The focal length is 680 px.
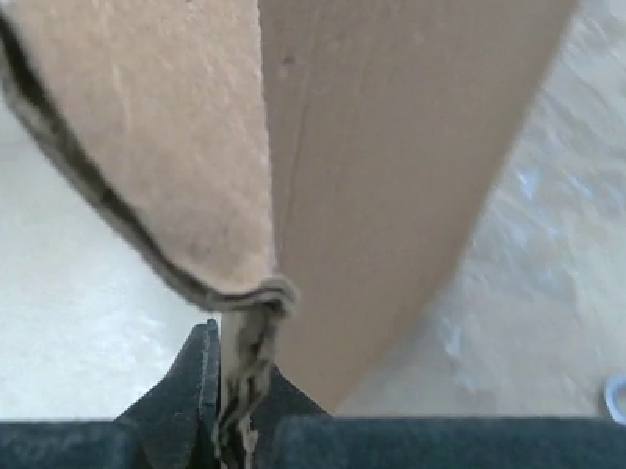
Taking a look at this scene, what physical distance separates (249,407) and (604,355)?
14.29 inches

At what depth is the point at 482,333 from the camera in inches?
16.05

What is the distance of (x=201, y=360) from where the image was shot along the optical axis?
115 millimetres

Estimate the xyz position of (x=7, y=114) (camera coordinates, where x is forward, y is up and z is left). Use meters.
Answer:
(0.458, 0.085, 0.218)

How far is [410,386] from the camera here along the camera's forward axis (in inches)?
15.18

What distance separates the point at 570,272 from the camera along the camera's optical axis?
43.6 centimetres

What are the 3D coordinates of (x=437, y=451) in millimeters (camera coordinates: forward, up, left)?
(35, -11, -6)

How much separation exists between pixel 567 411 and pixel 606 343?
5.2 cm

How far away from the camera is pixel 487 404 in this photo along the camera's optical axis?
0.385 m

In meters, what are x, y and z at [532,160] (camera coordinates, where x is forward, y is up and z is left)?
(0.482, 0.052, -0.148)

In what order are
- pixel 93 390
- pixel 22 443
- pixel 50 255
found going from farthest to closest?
pixel 50 255 → pixel 93 390 → pixel 22 443

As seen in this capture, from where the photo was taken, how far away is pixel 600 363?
40.6 centimetres

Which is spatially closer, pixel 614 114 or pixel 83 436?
pixel 83 436

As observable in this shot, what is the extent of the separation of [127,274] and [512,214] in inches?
9.74

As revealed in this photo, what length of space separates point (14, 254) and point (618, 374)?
35.8cm

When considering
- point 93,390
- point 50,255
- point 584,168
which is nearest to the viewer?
point 93,390

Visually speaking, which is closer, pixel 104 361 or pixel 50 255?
pixel 104 361

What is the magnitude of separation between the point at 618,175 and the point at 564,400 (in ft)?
0.566

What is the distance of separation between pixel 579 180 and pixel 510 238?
7.3cm

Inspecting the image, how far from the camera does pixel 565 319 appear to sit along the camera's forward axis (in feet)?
1.373

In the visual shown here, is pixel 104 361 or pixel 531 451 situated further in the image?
pixel 104 361

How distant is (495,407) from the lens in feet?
1.264

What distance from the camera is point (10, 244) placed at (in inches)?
15.96
